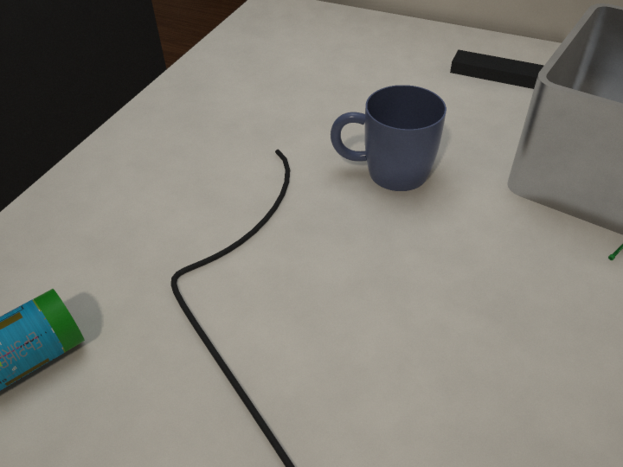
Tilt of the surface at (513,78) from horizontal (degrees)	89
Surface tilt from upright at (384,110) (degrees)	2
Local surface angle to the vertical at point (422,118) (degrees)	3
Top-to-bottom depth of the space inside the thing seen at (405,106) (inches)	2.8
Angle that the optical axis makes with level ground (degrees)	46
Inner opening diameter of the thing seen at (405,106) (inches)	2.7
